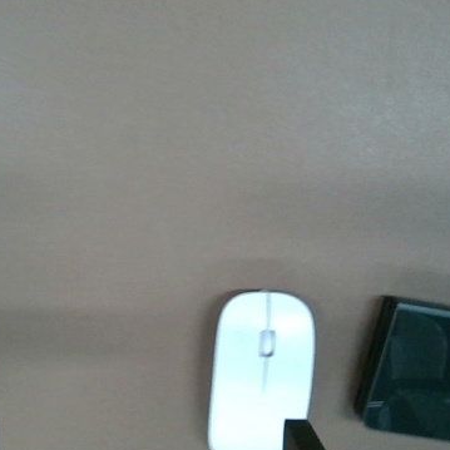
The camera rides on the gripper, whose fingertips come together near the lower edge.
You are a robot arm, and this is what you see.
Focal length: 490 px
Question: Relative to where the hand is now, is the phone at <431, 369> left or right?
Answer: right

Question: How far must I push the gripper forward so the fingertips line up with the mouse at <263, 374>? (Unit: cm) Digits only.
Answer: 11.2

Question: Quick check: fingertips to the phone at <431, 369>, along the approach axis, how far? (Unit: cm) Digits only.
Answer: 13.0

